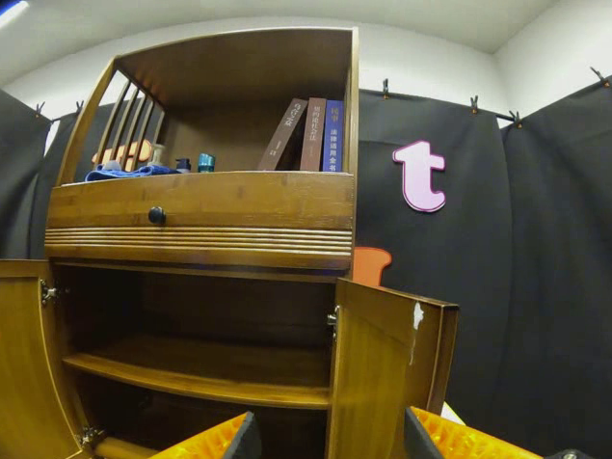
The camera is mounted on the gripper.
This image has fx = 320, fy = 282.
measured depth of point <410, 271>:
38 in.
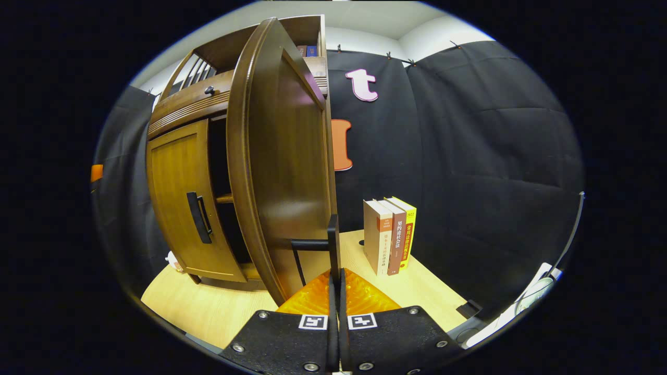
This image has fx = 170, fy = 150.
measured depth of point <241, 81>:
3 in.
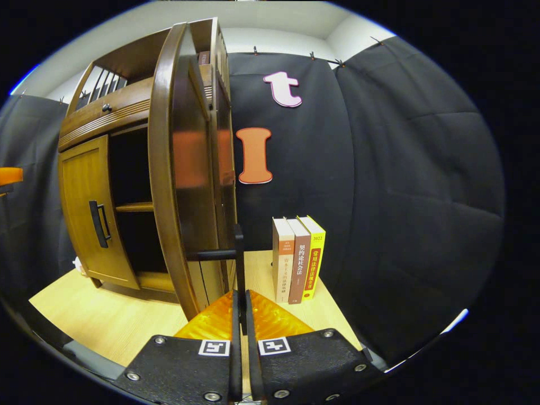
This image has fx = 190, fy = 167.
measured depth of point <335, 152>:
36 in.
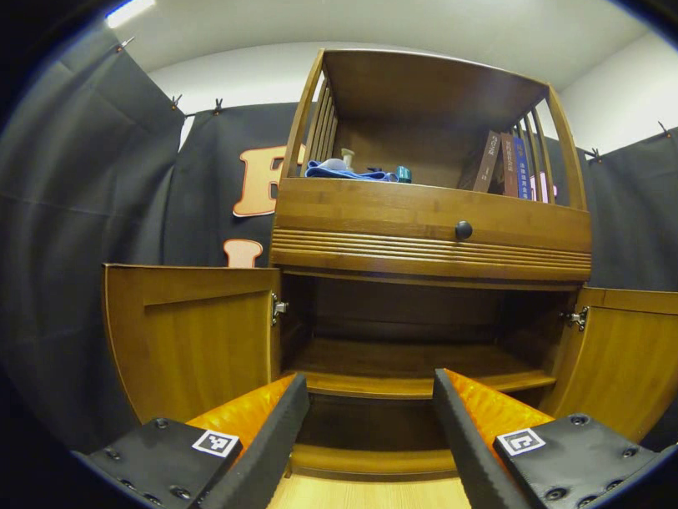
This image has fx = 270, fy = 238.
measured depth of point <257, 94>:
42 in.
